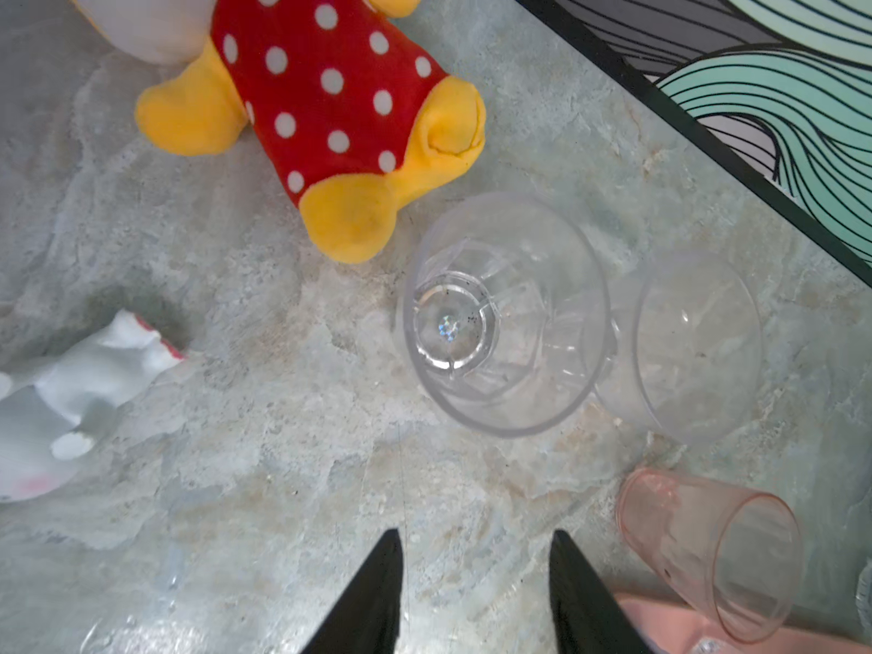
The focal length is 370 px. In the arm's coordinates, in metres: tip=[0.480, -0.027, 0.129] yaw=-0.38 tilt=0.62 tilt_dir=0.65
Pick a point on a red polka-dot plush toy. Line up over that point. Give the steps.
Red polka-dot plush toy: at (327, 102)
Going straight down, the gripper lands at: (398, 444)
Offset right in the picture: about -0.037 m
Offset up in the picture: about 0.138 m
Picture right, in the arm's axes = (cos(yaw), sin(yaw)) = (cos(-0.38), sin(-0.38)) = (0.929, -0.371)
Picture up, in the arm's axes = (-sin(yaw), cos(yaw)) = (0.371, 0.929)
Move = offset right * picture right + offset up * picture up = -0.037 * (0.929, -0.371) + 0.138 * (0.371, 0.929) = (0.017, 0.142) m
New position = tip + move = (0.480, -0.027) + (0.017, 0.142) = (0.497, 0.115) m
Length of the move = sqrt(0.017^2 + 0.142^2) = 0.143 m
Lined up before the move (within 0.02 m)? 0.143 >= 0.02, so no
